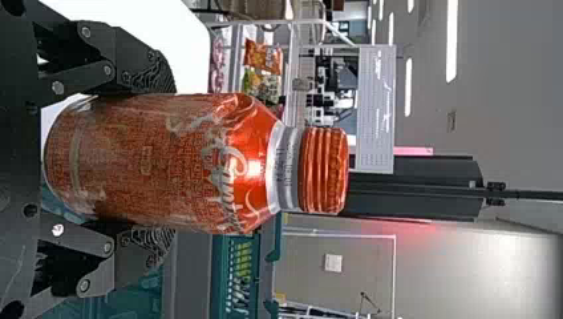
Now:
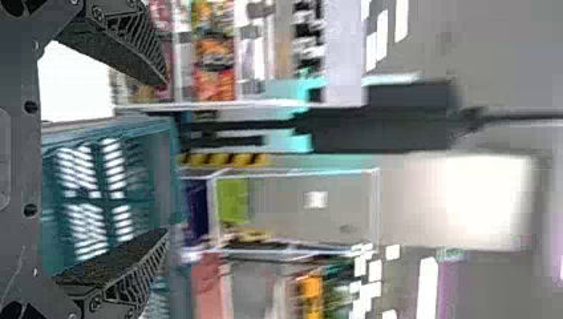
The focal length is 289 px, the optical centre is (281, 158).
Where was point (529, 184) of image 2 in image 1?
[551, 261]
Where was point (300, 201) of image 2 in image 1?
[320, 263]
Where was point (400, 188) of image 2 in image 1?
[420, 256]
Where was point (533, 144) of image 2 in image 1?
[549, 221]
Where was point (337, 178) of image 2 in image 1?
[357, 242]
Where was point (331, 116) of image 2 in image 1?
[363, 180]
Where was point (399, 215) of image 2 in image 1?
[419, 286]
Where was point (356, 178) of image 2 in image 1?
[376, 243]
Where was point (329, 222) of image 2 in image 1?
[347, 288]
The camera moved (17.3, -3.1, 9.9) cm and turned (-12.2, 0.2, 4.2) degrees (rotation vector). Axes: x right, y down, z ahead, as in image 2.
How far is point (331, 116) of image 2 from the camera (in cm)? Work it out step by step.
Match in image 1: (363, 180)
Lens distortion: small
Corrected for the turn = (363, 180) rotated by (12.2, -0.2, -4.2) degrees = (362, 112)
Disparity in x = 362 - 331 = 31 px
Pixels from centre = 362 - 281 = 81 px
Depth = (focal length * move right - pixels from centre * move ahead) / disparity = (289 * 17.3 - 81 * 9.9) / 31 = (4999.7 - 801.9) / 31 = 4197.8 / 31 = 135.4 cm
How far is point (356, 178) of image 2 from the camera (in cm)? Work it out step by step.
Match in image 1: (376, 243)
Lens distortion: small
Corrected for the turn = (376, 243) rotated by (12.2, -0.2, -4.2) degrees = (375, 172)
Disparity in x = 375 - 356 = 19 px
Pixels from centre = 375 - 281 = 94 px
Depth = (focal length * move right - pixels from centre * move ahead) / disparity = (289 * 17.3 - 94 * 9.9) / 19 = (4999.7 - 930.6) / 19 = 4069.1 / 19 = 214.2 cm
